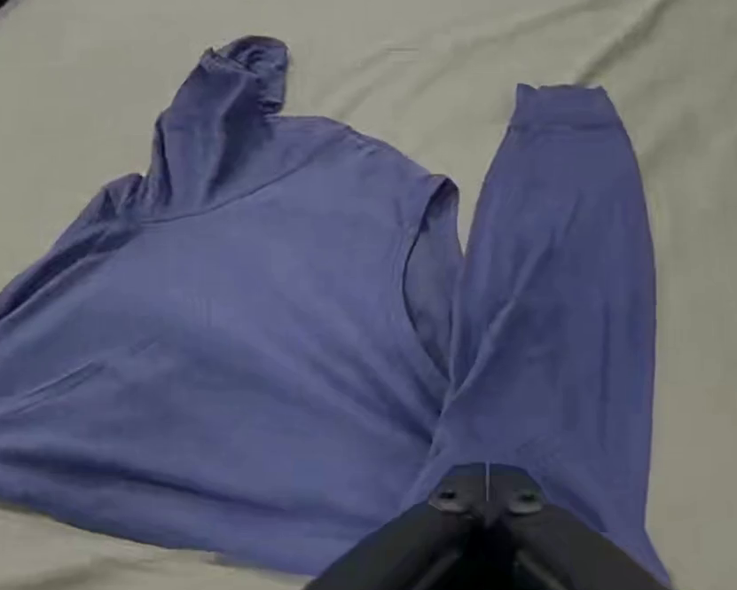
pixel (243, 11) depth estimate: 602 mm
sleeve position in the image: (552, 268)
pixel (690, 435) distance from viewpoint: 226 mm
